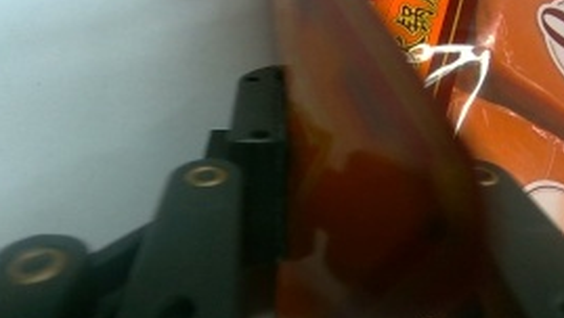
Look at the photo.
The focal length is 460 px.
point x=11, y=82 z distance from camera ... 4 in
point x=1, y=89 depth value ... 4 in
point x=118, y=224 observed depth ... 4 in
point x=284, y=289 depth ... 3 in
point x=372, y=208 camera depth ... 3 in
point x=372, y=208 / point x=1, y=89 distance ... 3 in
